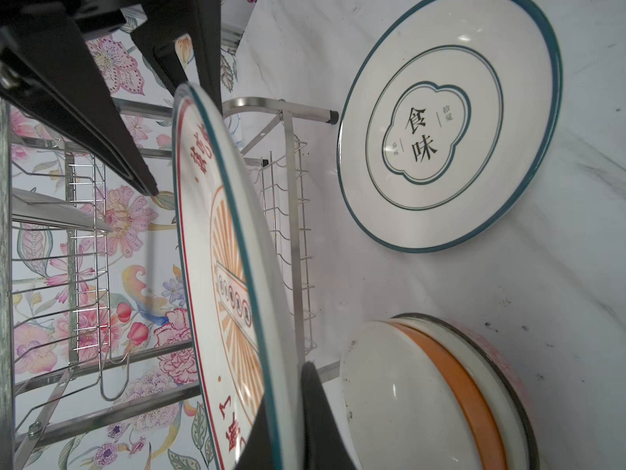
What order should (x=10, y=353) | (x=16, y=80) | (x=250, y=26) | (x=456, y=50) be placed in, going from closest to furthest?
(x=16, y=80) < (x=10, y=353) < (x=456, y=50) < (x=250, y=26)

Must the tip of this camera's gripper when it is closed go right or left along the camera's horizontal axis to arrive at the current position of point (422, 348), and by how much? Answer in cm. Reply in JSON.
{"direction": "right", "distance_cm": 6.8}

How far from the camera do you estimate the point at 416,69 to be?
0.850ft

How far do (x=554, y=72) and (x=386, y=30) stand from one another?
6.79 inches

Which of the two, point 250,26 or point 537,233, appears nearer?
point 537,233

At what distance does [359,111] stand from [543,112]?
0.555 ft

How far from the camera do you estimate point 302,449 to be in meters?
0.062

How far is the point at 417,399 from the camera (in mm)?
154

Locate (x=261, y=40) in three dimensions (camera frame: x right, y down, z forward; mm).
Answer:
(-113, -391, 550)

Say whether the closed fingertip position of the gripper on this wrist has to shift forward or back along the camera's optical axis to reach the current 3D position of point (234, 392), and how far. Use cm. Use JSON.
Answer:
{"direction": "forward", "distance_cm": 7.7}

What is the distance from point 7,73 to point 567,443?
0.353m

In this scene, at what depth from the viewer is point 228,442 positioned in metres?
0.162

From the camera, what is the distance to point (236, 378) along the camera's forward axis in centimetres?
17.2

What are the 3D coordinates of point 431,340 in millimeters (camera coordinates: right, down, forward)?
(70, 58, 165)

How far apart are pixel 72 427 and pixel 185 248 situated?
21.1cm

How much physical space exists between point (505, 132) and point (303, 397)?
0.731 ft

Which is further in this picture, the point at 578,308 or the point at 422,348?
the point at 578,308

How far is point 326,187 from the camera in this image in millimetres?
387

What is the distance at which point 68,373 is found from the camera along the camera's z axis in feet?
1.164

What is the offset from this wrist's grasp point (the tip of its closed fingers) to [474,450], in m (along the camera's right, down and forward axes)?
(0.080, 0.042, 0.033)

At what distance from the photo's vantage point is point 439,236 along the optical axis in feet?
0.767

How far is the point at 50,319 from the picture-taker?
0.475 m

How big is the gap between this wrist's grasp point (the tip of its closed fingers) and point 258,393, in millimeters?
67

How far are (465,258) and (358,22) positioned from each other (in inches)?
11.17

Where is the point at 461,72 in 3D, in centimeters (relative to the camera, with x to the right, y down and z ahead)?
(12.1, -12.6, 22.6)

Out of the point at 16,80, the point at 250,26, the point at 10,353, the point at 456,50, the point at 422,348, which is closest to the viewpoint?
the point at 16,80
